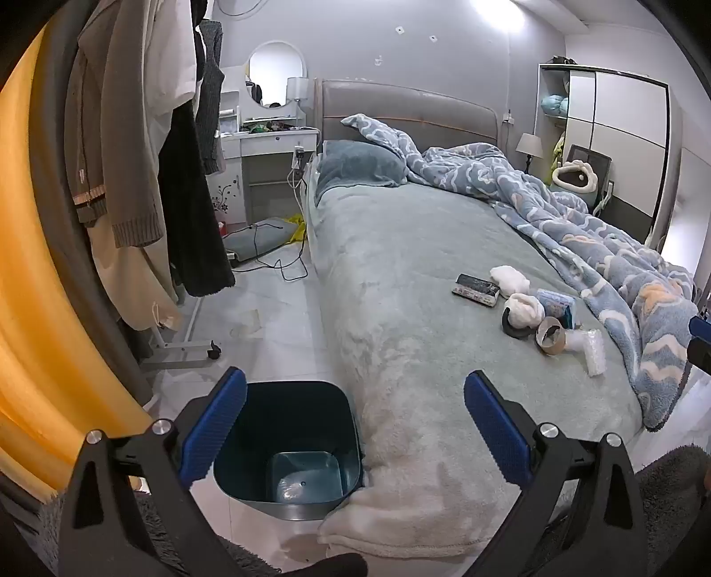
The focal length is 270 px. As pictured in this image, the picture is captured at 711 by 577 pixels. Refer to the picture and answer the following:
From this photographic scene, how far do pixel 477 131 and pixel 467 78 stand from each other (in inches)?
20.15

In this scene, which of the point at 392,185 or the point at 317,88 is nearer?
the point at 392,185

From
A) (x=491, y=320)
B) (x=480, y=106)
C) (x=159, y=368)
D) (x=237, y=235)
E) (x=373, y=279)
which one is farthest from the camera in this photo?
(x=480, y=106)

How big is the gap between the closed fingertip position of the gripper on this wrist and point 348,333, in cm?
33.5

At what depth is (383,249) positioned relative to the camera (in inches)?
21.98

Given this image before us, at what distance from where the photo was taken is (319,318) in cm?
103.9

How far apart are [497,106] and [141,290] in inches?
106.78

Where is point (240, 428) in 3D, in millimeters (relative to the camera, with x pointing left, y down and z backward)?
(214, 253, -441)

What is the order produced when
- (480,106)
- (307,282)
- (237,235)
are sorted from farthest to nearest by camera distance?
(480,106)
(237,235)
(307,282)

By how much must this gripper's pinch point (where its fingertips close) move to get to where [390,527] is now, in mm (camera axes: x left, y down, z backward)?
(-36, 193, -62)

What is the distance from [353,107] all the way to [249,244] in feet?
3.70

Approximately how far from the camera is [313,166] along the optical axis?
134.8 cm

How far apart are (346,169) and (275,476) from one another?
3.777 ft

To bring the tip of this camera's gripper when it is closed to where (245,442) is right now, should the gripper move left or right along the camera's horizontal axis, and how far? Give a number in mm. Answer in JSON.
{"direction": "left", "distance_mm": 214}

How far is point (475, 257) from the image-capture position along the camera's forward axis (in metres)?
0.54

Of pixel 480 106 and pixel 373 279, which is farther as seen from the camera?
pixel 480 106

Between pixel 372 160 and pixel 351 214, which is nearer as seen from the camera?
pixel 351 214

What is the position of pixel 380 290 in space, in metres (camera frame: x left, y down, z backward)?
(-0.043, -0.007, -0.449)

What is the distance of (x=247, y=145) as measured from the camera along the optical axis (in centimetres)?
138.9

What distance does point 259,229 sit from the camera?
148.6cm

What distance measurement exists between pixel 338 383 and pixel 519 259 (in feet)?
1.61

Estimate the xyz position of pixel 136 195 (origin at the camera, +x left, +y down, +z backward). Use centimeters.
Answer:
(34.4, -15.7, -30.8)

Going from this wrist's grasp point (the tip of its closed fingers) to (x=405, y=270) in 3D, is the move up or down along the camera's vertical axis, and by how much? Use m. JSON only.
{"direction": "up", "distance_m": 0.077}

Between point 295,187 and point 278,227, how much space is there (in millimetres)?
296

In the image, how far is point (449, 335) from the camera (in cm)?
33.6

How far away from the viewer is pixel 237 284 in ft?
3.94

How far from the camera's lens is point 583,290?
42.3cm
